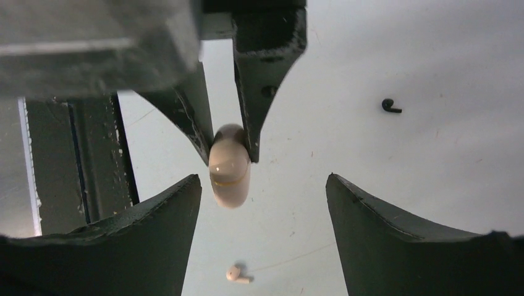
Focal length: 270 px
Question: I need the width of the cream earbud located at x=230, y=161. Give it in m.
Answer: 0.024 m.

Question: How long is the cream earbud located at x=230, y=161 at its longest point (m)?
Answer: 0.053 m.

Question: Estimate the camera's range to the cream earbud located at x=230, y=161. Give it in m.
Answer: 0.149 m.

